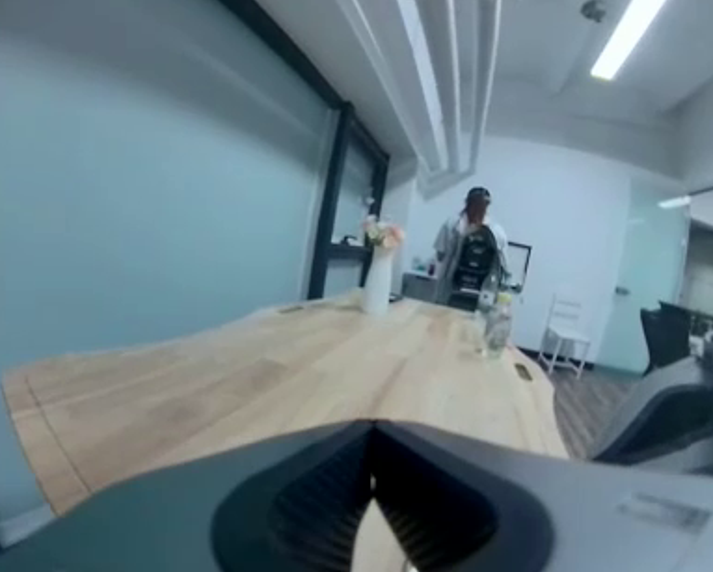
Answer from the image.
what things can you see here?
table, flowers, white vase, clear bottles, person, chairs, ceiling light

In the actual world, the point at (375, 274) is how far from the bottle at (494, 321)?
1.4 ft

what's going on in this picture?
a gripper is held over a long wooden table in an office-like room, with flowers and clear bottles on the table and a person standing at the far end.

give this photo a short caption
gripper's view along a wooden table

